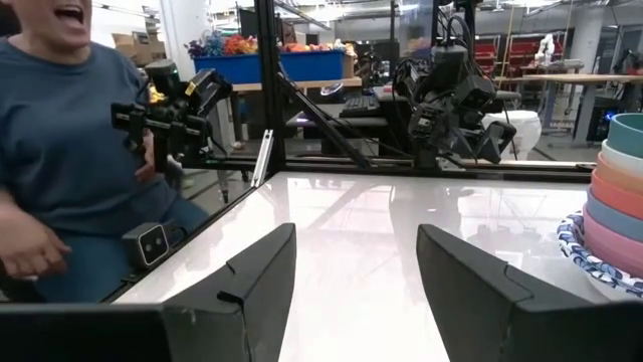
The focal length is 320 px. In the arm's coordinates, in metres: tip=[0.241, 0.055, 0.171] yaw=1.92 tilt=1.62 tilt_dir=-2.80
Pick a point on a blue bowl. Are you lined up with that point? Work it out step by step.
Blue bowl: at (624, 140)
Spot straight below the gripper: below the image
Gap right in the image ≈ 0.265 m
Gap up in the image ≈ 0.195 m
Image right, in the arm's axes = (cos(yaw), sin(yaw)) = (cos(1.92), sin(1.92)) = (-0.342, 0.940)
Image up, in the arm's axes = (-sin(yaw), cos(yaw)) = (-0.940, -0.342)
Move = gap right × image right + gap up × image up = 0.265 × (-0.342, 0.940) + 0.195 × (-0.940, -0.342) = (-0.274, 0.182) m
New position = tip + move = (0.241, 0.055) + (-0.274, 0.182) = (-0.033, 0.237) m
Distance to move = √((-0.274)² + 0.182²) = 0.329 m
Lined up (within 0.02 m)? 0.329 ≥ 0.02, so no
